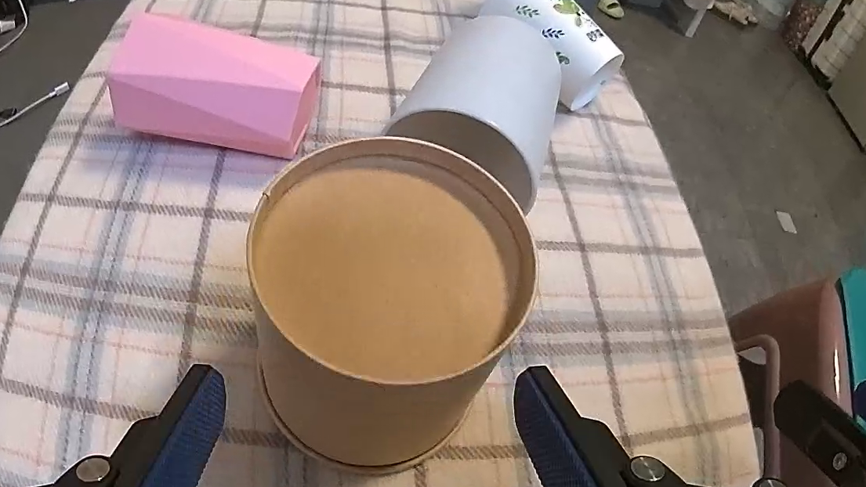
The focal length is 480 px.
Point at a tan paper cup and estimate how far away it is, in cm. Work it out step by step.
Location: (393, 267)
Edges: (252, 220), (491, 371)
Size in the image = sqrt((491 - 252)**2 + (371 - 220)**2) = 283 px
Real size ~ 6.9 cm
Depth = focal length * real size / size in the image = 480 * 6.9 / 283 = 11.7 cm
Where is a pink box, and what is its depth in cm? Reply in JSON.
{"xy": [188, 80], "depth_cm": 19.9}
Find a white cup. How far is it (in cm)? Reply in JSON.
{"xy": [484, 98], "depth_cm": 17.9}
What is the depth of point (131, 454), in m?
0.074
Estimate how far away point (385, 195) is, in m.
0.131
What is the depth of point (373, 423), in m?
0.121
